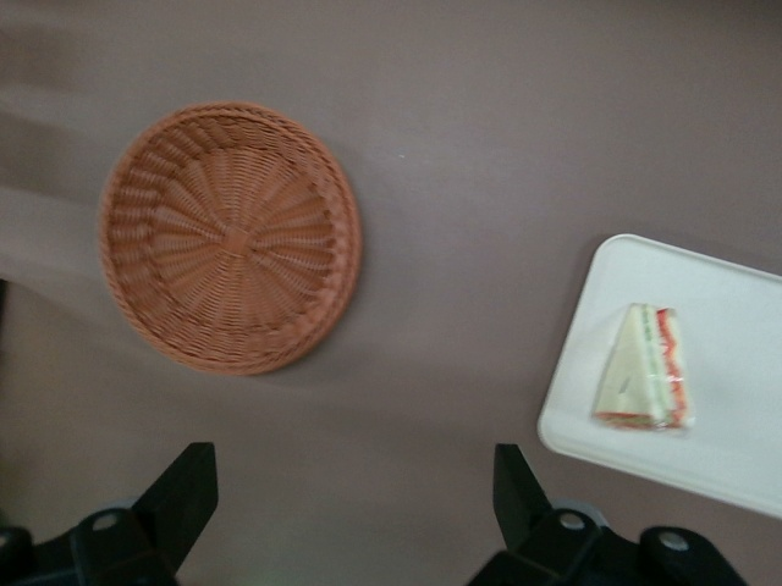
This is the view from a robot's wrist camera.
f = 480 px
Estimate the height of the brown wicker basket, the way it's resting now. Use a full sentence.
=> As it sits, the brown wicker basket is 5.7 centimeters tall.
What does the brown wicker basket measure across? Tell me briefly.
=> Edge to edge, the brown wicker basket spans 28.9 centimeters.
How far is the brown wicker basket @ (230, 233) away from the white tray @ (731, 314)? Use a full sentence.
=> The direct distance between the brown wicker basket @ (230, 233) and the white tray @ (731, 314) works out to 58.2 centimeters.
